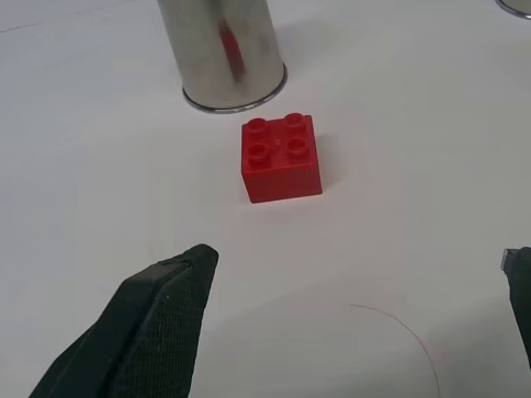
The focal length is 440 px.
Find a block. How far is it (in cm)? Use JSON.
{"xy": [280, 157], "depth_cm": 17.4}
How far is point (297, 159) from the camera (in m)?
0.17
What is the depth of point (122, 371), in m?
0.06
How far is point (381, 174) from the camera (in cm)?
18.9
